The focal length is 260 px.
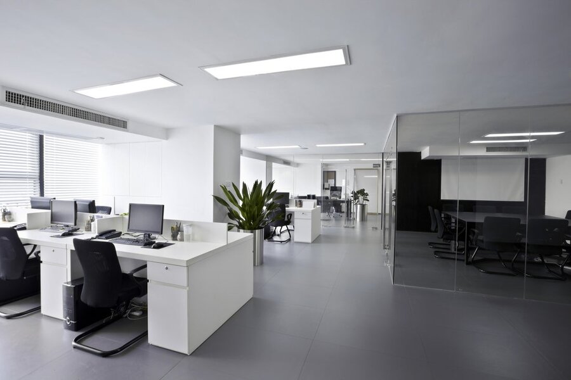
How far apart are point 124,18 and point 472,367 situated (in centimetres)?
375

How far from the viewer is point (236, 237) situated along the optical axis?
3.13 metres

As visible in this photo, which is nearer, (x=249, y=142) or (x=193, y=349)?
(x=193, y=349)

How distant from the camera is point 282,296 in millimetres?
3432

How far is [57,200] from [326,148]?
6274 mm

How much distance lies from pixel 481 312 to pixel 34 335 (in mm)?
4852

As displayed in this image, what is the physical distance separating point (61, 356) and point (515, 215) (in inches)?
214

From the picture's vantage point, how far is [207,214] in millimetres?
4984

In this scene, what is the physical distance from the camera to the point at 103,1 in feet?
5.19

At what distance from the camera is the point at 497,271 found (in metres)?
4.08

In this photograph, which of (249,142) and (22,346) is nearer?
(22,346)

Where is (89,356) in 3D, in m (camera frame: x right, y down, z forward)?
(-1.69, 1.44, 2.22)

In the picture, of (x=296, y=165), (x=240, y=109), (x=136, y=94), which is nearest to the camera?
(x=136, y=94)

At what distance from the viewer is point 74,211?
3.65 meters

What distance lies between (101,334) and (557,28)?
14.9 ft

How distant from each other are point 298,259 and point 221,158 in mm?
2570

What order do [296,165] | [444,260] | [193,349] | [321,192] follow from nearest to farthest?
[193,349]
[444,260]
[321,192]
[296,165]

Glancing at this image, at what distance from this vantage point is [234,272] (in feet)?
9.71

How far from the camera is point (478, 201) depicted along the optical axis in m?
3.72

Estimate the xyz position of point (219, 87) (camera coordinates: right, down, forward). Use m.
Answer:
(-0.77, -1.20, 3.03)

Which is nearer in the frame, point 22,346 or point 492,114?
point 22,346

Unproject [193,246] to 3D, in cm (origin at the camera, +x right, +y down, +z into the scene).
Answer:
(-100, 61, 280)

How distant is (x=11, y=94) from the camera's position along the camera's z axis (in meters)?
3.10
